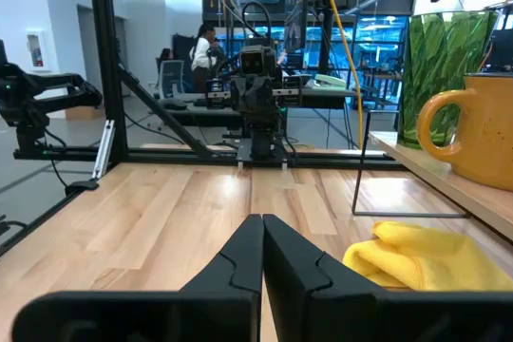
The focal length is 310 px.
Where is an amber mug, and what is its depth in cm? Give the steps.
Position in the image: (492, 153)
Edges: (479, 74), (479, 182)
Span in the image = 182 - 74 = 108 px
True span ~ 9.6 cm
Depth = focal length * true span / span in the image = 310 * 9.6 / 108 = 27.6 cm
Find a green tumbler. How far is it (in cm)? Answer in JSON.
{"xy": [448, 34], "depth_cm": 34.0}
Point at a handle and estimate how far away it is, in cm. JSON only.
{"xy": [454, 96], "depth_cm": 28.0}
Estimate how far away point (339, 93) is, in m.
1.124
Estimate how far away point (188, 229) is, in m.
0.483
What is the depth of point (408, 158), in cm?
35.8
